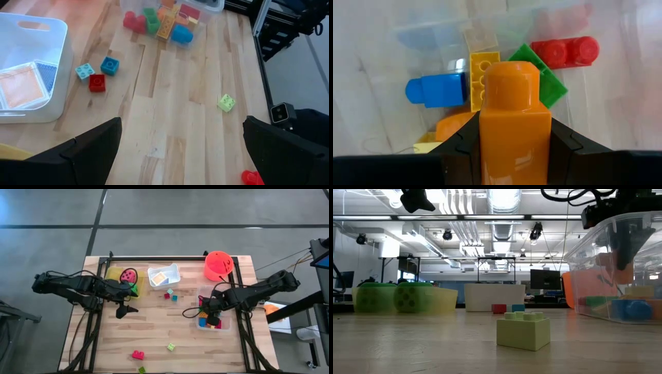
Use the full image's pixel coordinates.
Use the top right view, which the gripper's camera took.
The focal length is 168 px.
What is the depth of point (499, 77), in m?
0.07
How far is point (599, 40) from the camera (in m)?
0.20
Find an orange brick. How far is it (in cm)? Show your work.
Pixel: (512, 118)
Endpoints: (479, 123), (551, 123)
Size in pixels = 551 − 479 = 72 px
Actual size ≈ 3.1 cm
Depth = focal length × actual size / size in pixels = 168 × 3.1 / 72 = 7.2 cm
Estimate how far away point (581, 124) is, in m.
0.21
